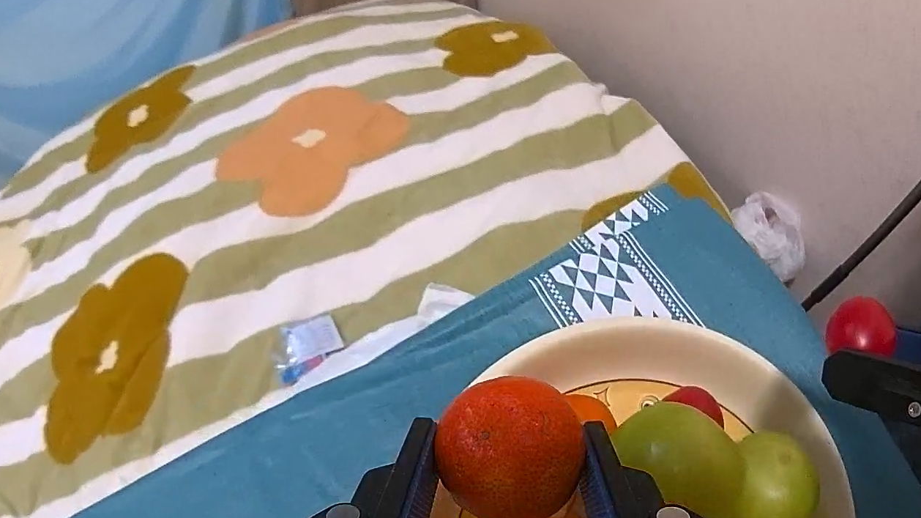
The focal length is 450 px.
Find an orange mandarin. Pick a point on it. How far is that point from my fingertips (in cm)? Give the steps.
Where the fingertips would meet: at (509, 434), depth: about 13.1 cm
Orange mandarin: at (511, 460), depth: about 9.7 cm
Ahead = object depth - fingertip depth = 9.7 - 13.1 = -3.4 cm
Right of the fingertips: about 0.1 cm
Down from the fingertips: about -0.3 cm
Straight-line distance = sqrt(ahead^2 + right^2 + down^2) = sqrt((-3.4)^2 + 0.1^2 + (-0.3)^2) = 3.4 cm
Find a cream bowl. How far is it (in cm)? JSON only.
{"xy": [667, 345], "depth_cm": 19.6}
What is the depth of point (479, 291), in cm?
45.2
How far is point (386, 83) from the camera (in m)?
0.648
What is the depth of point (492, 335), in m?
0.224
